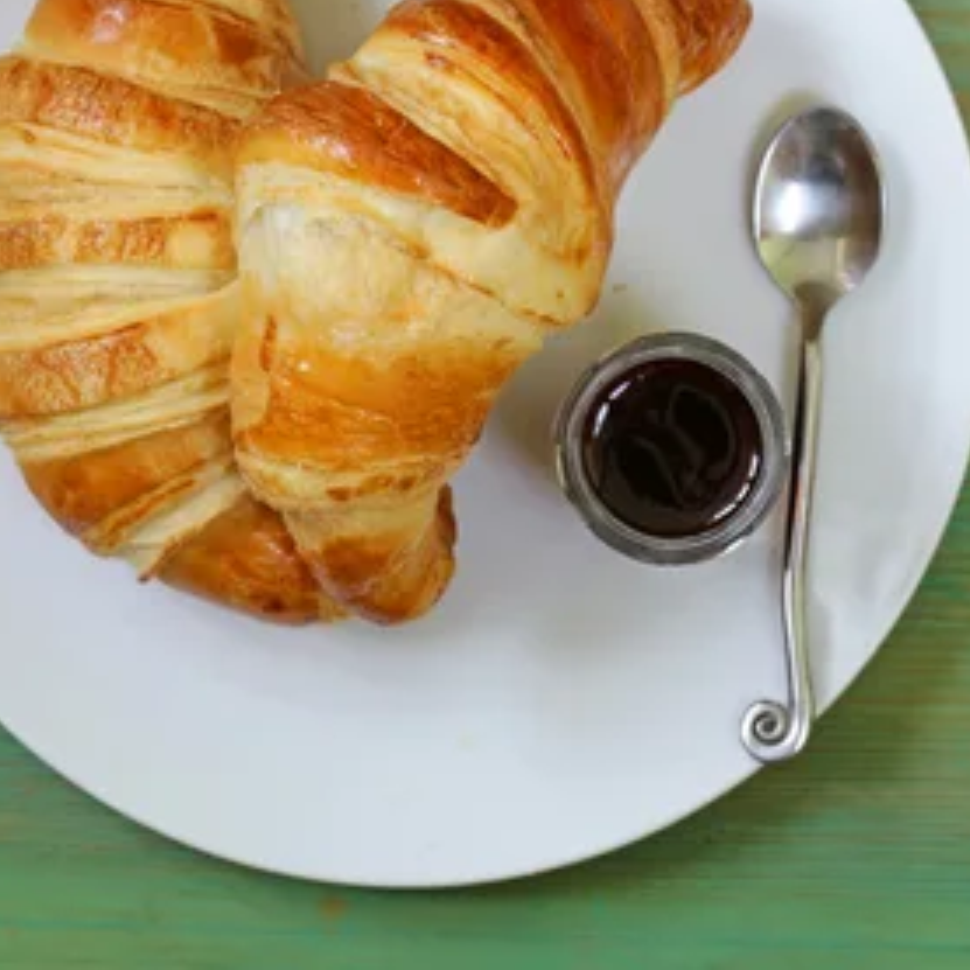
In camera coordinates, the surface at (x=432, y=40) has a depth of 62.0 centimetres.
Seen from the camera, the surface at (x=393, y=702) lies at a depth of 69.0 centimetres.
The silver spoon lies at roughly 68.2 centimetres from the camera.
